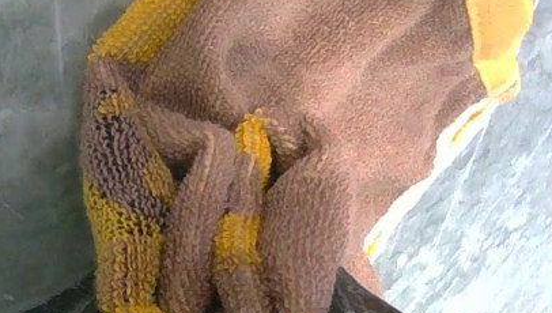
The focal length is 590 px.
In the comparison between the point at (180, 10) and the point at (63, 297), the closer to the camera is the point at (63, 297).
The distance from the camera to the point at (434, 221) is 26.6 cm.
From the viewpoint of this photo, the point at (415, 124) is 17.9 cm away.
